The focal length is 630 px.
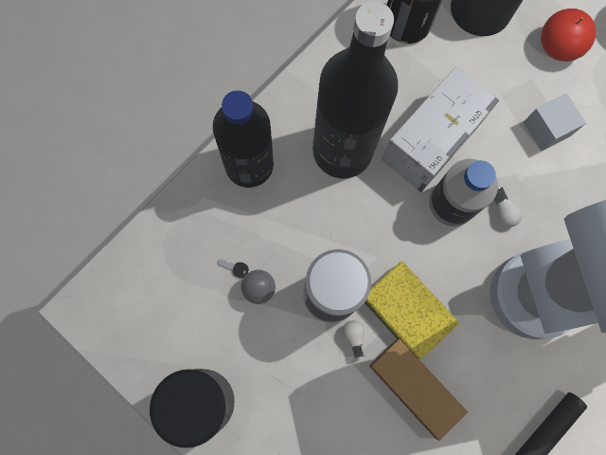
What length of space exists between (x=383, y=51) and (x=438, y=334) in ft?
1.11

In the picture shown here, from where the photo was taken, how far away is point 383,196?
77.2cm

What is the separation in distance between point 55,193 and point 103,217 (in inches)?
4.90

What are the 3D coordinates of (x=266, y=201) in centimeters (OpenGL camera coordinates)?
(-4.5, 3.2, -76.8)

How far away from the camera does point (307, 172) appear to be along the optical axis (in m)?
0.78

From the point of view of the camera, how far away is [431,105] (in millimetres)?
723

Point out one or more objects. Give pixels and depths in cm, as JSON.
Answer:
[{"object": "ball", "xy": [258, 286], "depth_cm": 70.5}]

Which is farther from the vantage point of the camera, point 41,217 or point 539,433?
point 41,217

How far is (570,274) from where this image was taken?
0.52 metres

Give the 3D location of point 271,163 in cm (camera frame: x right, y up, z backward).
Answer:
(-3.8, 7.6, -74.3)

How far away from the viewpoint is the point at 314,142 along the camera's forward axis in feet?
2.42

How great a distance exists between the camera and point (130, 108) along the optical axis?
1461 millimetres

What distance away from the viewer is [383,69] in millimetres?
557

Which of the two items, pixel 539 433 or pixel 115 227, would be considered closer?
pixel 539 433

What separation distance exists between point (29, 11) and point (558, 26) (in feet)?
4.10

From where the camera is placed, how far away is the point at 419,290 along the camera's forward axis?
0.72 m

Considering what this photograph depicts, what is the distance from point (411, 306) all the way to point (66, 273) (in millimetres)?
918

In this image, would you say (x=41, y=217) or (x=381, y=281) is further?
(x=41, y=217)
